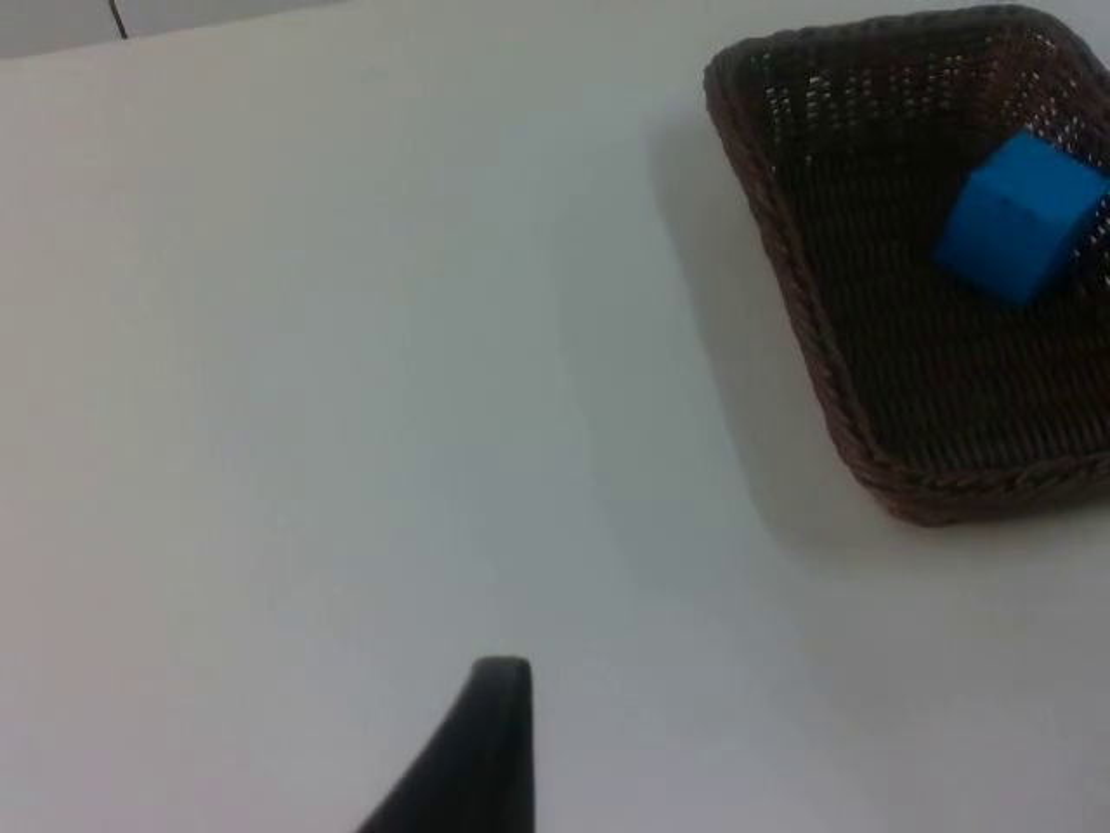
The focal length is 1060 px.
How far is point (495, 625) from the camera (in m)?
0.430
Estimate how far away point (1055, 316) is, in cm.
51.1
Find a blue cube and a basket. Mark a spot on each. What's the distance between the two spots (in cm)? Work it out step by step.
Blue cube: at (1022, 216), depth ≈ 47.6 cm
Basket: at (783, 259), depth ≈ 46.1 cm
Offset across the image ≈ 11.1 cm
Depth offset = 47.6 - 46.1 = 1.5 cm
Straight-line distance = √(offset across the image² + depth offset²) = √(11.1² + 1.5²) = 11.2 cm
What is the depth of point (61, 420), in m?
0.497
